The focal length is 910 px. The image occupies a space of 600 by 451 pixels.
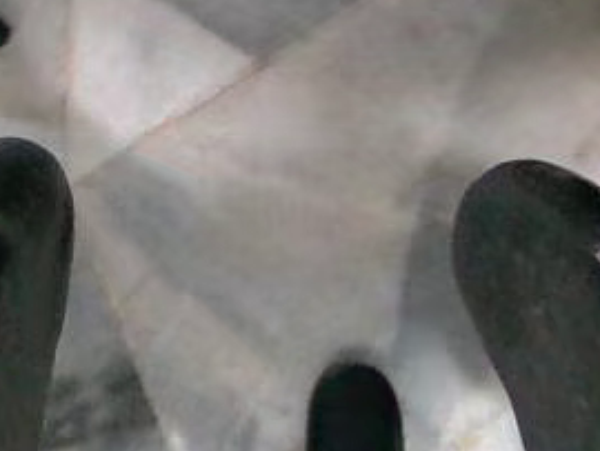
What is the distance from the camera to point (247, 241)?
673mm

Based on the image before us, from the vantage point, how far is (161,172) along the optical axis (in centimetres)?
66.9

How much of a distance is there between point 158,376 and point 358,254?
17.1cm

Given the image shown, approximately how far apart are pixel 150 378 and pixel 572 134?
0.362 meters

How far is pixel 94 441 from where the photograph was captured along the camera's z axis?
660 millimetres

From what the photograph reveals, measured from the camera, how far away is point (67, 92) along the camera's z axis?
2.176 ft

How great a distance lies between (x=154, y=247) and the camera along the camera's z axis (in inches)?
26.27

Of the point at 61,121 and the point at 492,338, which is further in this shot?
the point at 61,121

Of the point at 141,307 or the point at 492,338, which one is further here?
the point at 141,307

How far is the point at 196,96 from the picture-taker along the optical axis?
67.3 centimetres

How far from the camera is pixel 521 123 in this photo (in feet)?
2.276

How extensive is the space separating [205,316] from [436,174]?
0.201 meters

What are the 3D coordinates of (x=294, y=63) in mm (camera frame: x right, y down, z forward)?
(-4, -123, 680)

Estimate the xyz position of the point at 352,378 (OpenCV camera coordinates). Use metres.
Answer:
(0.036, 0.108, 0.668)

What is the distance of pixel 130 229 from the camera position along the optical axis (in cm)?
66.6

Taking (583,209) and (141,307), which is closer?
(583,209)

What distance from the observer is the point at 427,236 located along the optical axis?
2.247 ft

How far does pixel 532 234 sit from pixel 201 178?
59.1cm

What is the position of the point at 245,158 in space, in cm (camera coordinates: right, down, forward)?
(-4.1, -5.0, 67.5)

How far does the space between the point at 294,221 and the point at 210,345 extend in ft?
0.359

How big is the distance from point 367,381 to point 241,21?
0.280 m
